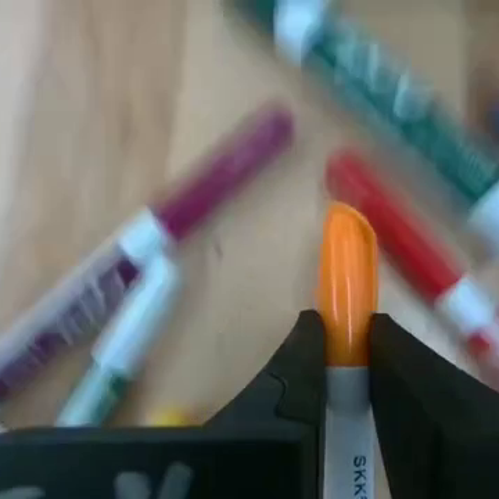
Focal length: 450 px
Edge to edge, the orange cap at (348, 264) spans 1.3 cm.
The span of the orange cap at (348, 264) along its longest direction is 3.6 cm.
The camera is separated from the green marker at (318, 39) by 12.2 cm.
